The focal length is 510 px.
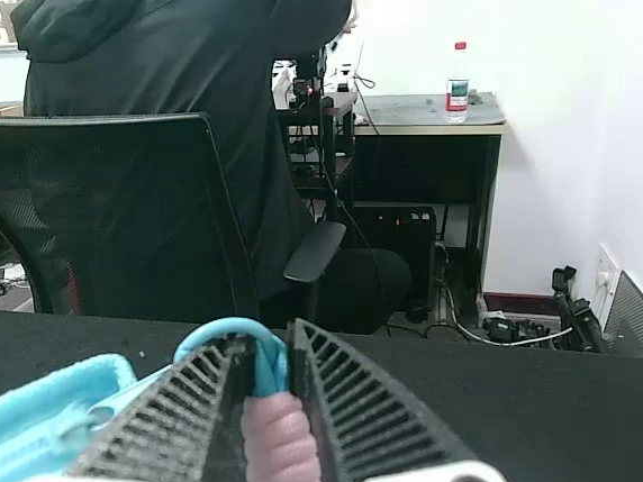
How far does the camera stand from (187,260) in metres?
0.72

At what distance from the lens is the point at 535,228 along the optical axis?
1524 mm

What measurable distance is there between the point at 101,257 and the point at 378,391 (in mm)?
700

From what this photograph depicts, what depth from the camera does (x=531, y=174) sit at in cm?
147.2

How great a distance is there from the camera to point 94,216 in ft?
2.26

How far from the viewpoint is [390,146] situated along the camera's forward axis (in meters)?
1.51

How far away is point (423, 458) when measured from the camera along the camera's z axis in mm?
88

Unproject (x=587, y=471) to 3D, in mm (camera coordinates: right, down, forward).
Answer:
(158, 137, 303)

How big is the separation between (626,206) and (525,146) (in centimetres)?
36.1

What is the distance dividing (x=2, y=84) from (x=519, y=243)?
198.1cm

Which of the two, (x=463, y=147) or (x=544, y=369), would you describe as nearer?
(x=544, y=369)

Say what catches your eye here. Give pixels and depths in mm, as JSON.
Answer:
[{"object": "office chair", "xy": [107, 207], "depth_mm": 679}]

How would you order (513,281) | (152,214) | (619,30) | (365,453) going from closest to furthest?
(365,453)
(152,214)
(619,30)
(513,281)

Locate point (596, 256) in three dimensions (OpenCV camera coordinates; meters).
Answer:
(0.711, 0.041, 1.333)

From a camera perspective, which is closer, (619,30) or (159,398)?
(159,398)

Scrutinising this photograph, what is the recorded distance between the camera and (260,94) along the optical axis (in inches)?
27.69

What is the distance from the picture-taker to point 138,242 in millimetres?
703

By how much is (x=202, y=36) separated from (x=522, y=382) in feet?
1.77
